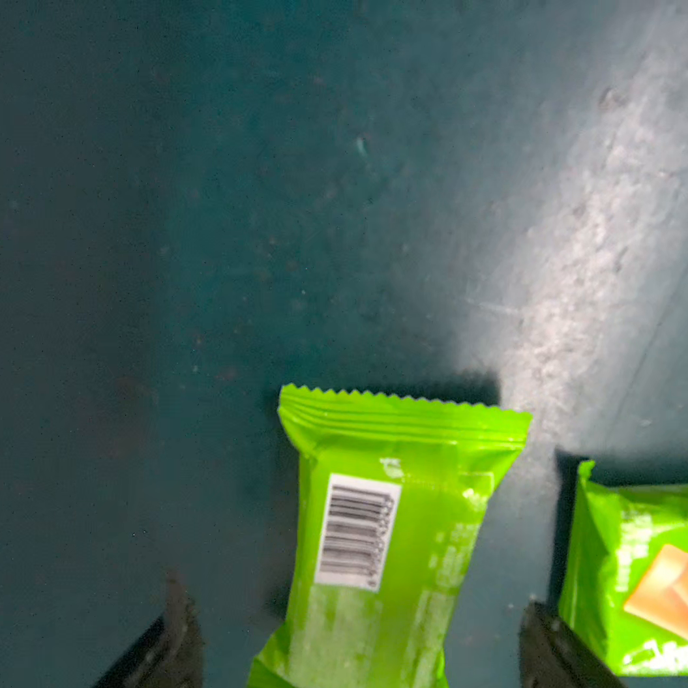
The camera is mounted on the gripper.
**Check the distance from my fingertips to the bright green cookie packet. (in cm) Number only.**
1.6

